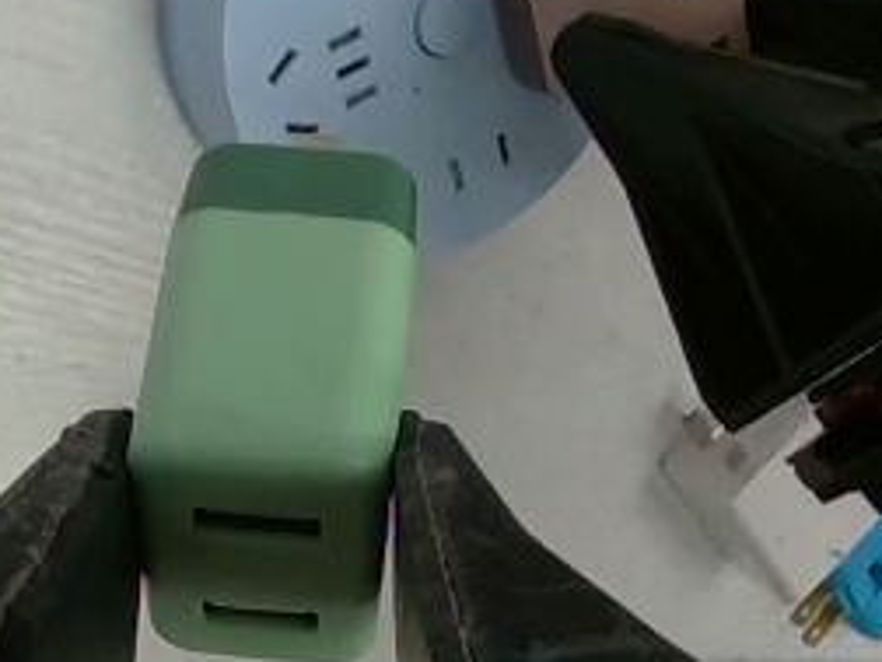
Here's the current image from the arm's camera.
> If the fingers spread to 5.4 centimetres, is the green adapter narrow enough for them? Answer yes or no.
Yes.
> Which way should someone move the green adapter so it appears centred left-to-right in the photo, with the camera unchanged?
Right.
